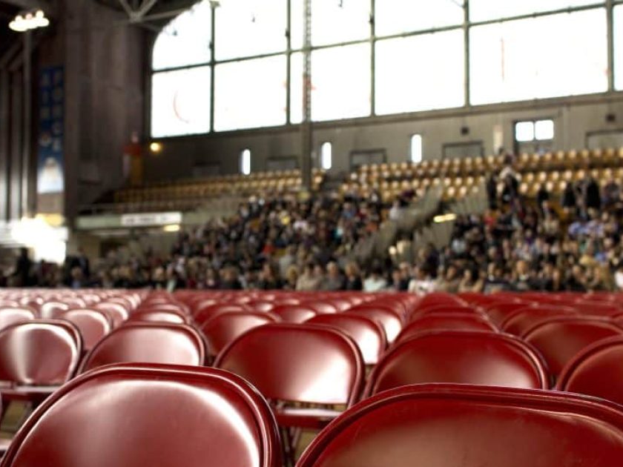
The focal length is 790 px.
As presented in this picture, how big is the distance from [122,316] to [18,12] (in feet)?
98.2

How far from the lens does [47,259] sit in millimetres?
32593

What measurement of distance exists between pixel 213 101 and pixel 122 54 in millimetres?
4699

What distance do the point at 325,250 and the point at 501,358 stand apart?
17.5 meters

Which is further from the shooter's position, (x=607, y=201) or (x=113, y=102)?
(x=113, y=102)

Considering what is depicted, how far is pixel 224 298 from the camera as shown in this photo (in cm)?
950

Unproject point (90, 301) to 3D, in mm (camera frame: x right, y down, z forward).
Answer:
(-2531, 778, 9115)

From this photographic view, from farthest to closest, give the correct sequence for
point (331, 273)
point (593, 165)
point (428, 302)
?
point (593, 165)
point (331, 273)
point (428, 302)

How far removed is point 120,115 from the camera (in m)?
34.8

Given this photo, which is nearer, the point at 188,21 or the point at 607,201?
the point at 607,201

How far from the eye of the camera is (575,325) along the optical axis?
13.0 ft

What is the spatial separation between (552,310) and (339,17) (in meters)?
27.3

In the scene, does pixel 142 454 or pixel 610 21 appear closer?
pixel 142 454

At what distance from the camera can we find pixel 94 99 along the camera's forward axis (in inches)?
1319

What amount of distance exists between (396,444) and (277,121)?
104 feet

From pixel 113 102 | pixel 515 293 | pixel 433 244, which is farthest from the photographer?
pixel 113 102

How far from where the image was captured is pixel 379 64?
30441 mm

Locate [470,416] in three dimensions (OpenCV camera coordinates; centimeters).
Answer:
(29, 33, 142)

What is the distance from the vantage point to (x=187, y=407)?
69.4 inches

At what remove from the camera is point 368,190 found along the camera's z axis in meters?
25.1

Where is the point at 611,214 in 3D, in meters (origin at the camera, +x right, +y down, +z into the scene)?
(6.78, -0.43, 17.83)

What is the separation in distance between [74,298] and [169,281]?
415 inches

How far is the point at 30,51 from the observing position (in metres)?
33.1
